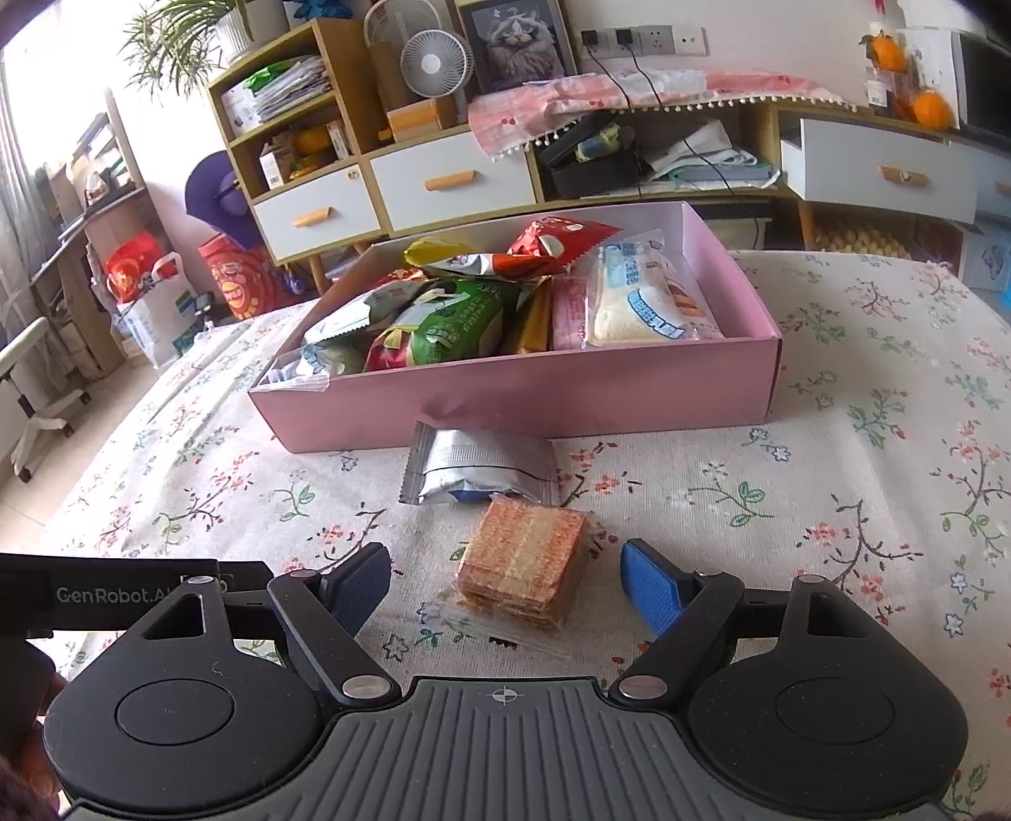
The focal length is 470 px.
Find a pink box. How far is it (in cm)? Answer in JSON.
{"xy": [525, 392], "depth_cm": 19.5}
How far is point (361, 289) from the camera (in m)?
0.329
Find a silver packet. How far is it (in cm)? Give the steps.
Pixel: (481, 465)
Edge pixels: (407, 464), (557, 464)
Size in pixels = 557 - 407 = 150 px
True size ≈ 6.4 cm
Distance = focal length × true size / size in pixels = 470 × 6.4 / 150 = 20.1 cm
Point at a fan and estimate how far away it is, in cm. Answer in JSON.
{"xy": [436, 64], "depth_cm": 84.0}
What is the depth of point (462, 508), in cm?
19.3
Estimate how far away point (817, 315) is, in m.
0.239
